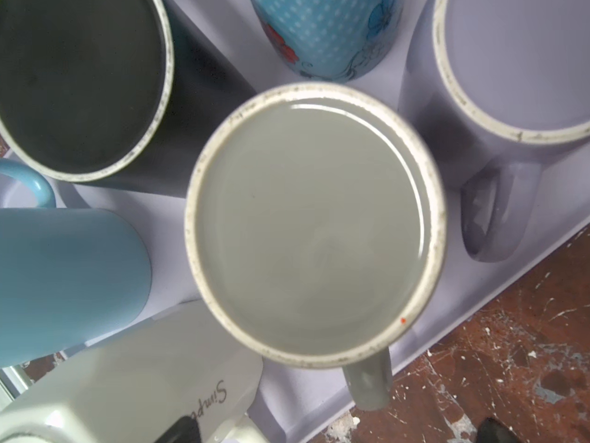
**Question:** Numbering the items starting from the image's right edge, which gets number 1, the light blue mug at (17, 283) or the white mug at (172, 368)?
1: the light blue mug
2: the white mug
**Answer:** 2

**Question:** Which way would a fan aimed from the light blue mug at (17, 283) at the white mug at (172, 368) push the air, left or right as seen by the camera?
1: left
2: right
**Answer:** 2

